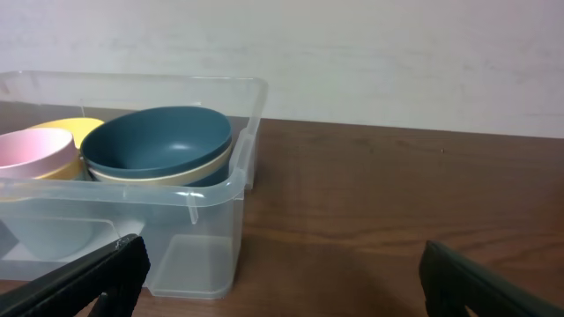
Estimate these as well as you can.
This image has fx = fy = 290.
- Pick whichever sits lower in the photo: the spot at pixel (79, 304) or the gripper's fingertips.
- The spot at pixel (79, 304).
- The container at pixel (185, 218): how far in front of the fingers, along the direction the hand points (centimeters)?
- 9.7 centimeters.
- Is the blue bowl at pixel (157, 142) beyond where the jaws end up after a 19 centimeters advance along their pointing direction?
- Yep.
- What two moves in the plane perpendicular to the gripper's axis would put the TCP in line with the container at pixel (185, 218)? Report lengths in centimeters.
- 6.8 centimeters to the left and 5.5 centimeters down.
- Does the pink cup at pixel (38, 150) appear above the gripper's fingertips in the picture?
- Yep.
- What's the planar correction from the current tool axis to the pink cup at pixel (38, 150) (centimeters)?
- 23.2 centimeters to the left and 3.5 centimeters down.
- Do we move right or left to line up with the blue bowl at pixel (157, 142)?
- Left.
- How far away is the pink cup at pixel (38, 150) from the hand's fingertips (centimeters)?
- 29.4 centimeters.
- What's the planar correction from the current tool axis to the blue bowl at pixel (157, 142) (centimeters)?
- 17.5 centimeters to the left and 7.6 centimeters down.
